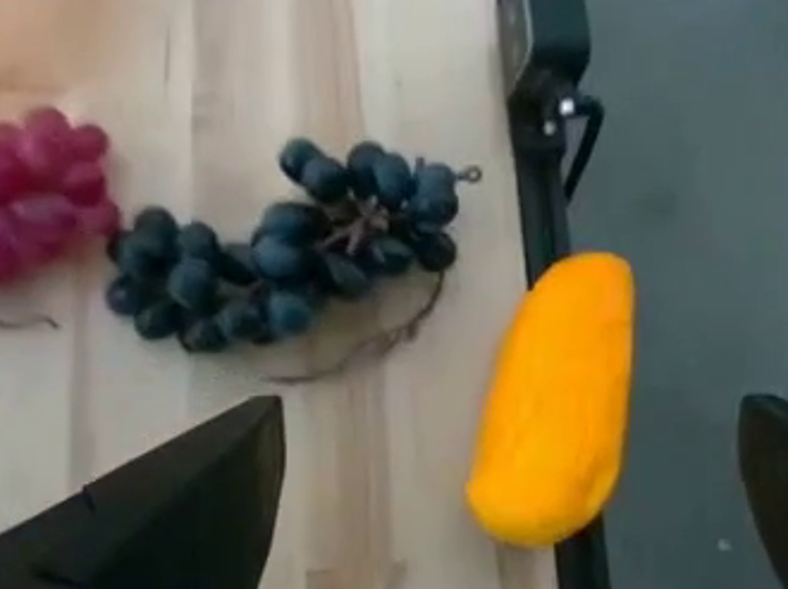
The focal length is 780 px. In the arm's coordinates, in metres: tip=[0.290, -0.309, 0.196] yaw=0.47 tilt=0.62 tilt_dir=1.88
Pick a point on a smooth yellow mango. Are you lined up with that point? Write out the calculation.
Smooth yellow mango: at (557, 399)
Spot straight below the gripper: (416, 469)
Gap right in the picture ≈ 0.046 m
Gap up in the picture ≈ 0.023 m
Picture right, in the arm's axes = (cos(yaw), sin(yaw)) = (cos(0.47), sin(0.47)) = (0.892, 0.453)
Picture up, in the arm's axes = (-sin(yaw), cos(yaw)) = (-0.453, 0.892)
Move = gap right × picture right + gap up × picture up = 0.046 × (0.892, 0.453) + 0.023 × (-0.453, 0.892) = (0.031, 0.041) m
New position = tip + move = (0.290, -0.309) + (0.031, 0.041) = (0.321, -0.268) m
Distance to move = √(0.031² + 0.041²) = 0.051 m
Lined up (within 0.02 m)? 0.051 ≥ 0.02, so no
